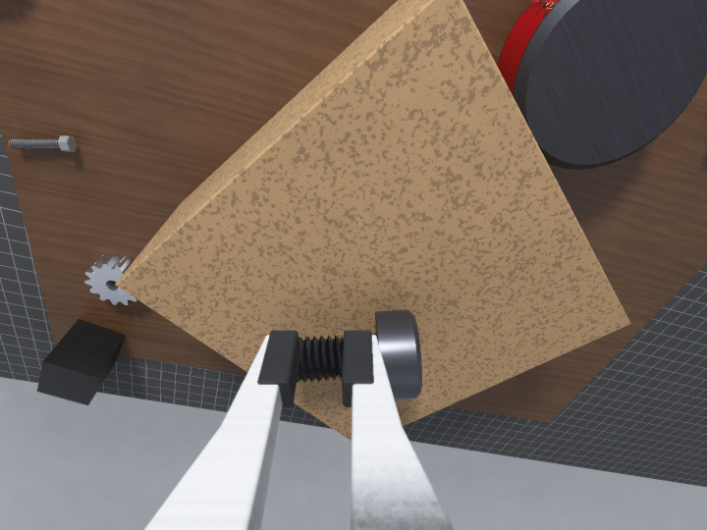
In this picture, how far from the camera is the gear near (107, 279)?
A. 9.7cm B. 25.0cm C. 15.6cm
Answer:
B
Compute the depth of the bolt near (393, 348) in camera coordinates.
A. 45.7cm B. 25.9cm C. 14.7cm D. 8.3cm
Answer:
C
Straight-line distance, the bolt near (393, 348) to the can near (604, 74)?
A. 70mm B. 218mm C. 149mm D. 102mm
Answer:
C
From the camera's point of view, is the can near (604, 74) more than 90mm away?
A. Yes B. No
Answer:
A
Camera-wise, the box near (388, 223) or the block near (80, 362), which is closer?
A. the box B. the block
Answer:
A
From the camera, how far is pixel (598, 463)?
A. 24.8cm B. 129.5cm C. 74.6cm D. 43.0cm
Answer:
D
